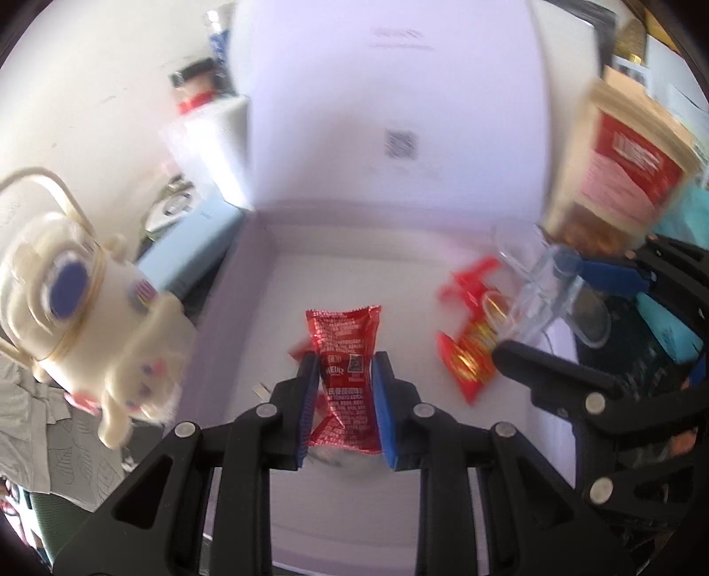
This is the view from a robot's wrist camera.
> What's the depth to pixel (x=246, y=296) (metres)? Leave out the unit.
0.185
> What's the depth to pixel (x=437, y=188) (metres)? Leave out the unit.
0.164
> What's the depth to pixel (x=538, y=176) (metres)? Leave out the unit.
0.142
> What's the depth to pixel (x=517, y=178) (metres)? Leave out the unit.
0.147
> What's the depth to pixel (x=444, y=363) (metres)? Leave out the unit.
0.167
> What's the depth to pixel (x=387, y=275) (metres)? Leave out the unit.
0.208
